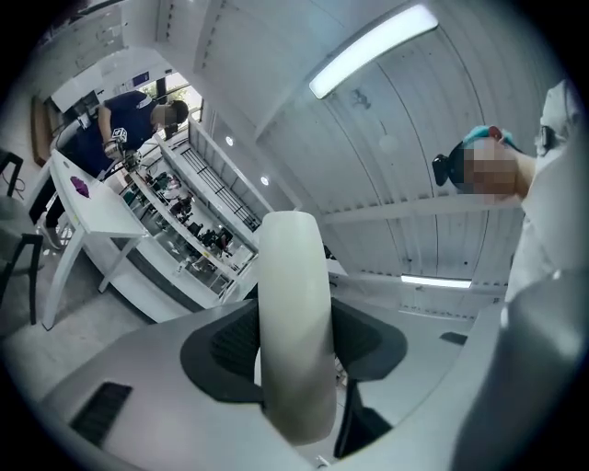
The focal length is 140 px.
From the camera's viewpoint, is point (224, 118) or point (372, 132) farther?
point (224, 118)

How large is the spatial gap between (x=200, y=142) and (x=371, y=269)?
13.687 ft

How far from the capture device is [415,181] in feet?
4.276

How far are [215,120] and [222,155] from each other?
254.32 inches

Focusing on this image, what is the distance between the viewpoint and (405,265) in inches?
92.19

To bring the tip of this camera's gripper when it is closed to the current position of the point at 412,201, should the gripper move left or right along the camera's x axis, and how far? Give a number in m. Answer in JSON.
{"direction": "right", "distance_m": 1.544}

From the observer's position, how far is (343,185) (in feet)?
6.583

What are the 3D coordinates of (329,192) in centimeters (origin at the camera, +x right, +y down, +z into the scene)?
(62.7, -68.2, 228.2)

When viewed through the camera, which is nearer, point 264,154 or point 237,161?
point 264,154

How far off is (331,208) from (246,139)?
1943 millimetres

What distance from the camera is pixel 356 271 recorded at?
3.550 metres

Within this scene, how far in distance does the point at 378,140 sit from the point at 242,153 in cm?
641.6

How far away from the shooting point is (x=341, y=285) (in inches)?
189.19

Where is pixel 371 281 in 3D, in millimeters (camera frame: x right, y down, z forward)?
(2138, 1327, 3410)

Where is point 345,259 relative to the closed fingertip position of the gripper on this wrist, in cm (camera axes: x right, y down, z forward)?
(129.3, 62.4, 319.1)

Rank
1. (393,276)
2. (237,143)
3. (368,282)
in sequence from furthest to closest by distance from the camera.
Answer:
(237,143), (368,282), (393,276)

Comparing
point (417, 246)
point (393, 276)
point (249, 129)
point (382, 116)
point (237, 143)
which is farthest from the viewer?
point (237, 143)

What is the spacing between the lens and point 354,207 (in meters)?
2.192

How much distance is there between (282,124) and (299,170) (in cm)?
79.7

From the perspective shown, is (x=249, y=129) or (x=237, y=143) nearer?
(x=249, y=129)

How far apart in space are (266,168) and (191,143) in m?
1.261

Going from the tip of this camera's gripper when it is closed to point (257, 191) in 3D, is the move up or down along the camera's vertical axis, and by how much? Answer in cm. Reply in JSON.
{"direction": "up", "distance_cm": 53.2}

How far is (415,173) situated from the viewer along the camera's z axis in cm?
124.0

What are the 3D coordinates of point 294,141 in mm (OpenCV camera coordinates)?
(15, -1385, 1887)

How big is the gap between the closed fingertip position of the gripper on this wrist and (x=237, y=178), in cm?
169.1

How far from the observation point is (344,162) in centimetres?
171.1

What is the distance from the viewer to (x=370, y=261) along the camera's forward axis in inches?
118.61
